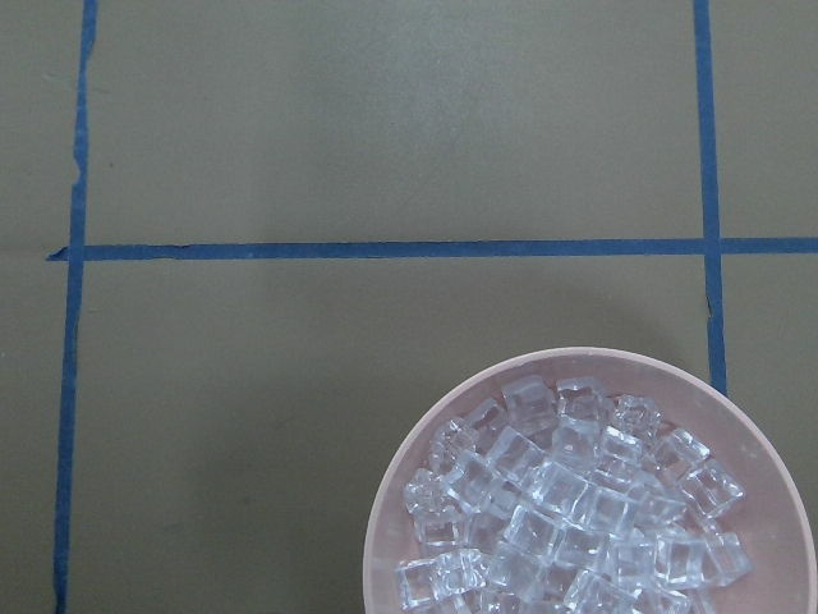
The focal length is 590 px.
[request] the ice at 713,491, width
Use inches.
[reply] 0.9 inches
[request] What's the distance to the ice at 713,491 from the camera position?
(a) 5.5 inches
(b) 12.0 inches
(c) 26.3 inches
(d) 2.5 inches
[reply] b
